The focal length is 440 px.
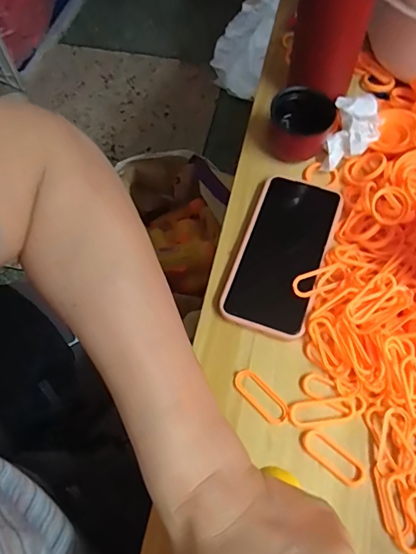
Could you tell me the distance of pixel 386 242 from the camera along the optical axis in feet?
1.348

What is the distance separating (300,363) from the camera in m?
0.387

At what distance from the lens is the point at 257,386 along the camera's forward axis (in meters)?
0.380

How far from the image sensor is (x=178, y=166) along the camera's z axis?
986 mm

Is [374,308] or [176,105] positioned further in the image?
[176,105]

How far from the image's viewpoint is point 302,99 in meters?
0.473

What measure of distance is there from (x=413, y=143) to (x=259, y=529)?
0.410 meters

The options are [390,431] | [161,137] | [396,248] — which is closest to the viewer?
[390,431]

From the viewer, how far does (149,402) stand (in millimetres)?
225

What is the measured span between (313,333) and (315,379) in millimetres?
39

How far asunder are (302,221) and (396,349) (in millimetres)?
371

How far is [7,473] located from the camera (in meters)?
0.284

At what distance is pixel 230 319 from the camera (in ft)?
1.313

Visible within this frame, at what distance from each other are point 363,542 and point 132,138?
132.6 centimetres

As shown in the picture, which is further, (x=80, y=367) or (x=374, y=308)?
(x=80, y=367)

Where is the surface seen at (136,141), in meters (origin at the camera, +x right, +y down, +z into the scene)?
(-0.232, -0.443, 1.449)

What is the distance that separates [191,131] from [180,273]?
0.810 metres

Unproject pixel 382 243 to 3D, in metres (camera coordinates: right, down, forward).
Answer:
(0.161, -0.031, 0.412)

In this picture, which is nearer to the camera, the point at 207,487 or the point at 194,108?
the point at 207,487

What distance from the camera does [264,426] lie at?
366mm

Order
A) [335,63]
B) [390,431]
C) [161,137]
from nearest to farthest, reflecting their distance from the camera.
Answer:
[390,431]
[335,63]
[161,137]

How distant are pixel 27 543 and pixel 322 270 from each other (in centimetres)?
30.3

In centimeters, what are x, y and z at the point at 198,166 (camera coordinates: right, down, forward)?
(-2.1, -24.5, 98.9)
